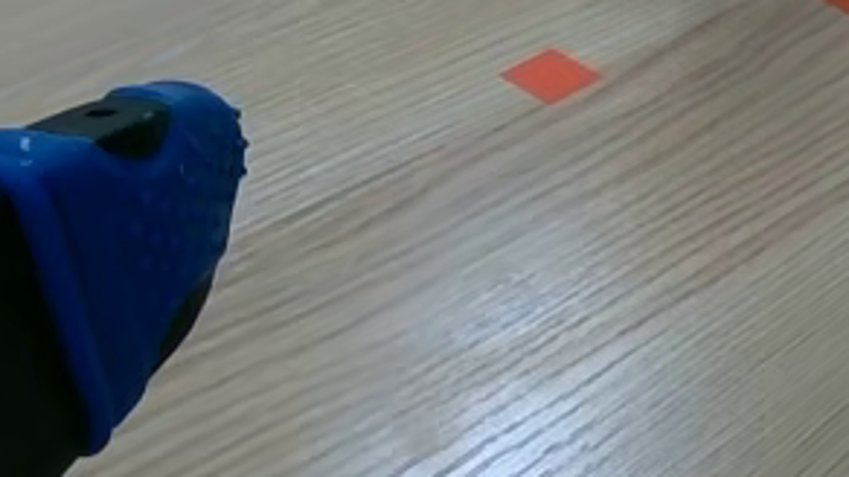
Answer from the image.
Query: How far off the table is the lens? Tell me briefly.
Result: It's 18 centimeters up.
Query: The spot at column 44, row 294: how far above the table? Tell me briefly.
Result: Its height is 12 centimeters.
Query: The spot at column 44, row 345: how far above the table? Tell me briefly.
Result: It's 11 centimeters up.
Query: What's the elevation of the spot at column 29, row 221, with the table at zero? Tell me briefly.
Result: Its height is 12 centimeters.
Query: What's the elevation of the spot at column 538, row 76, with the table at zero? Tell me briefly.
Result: Its height is 0 centimeters.
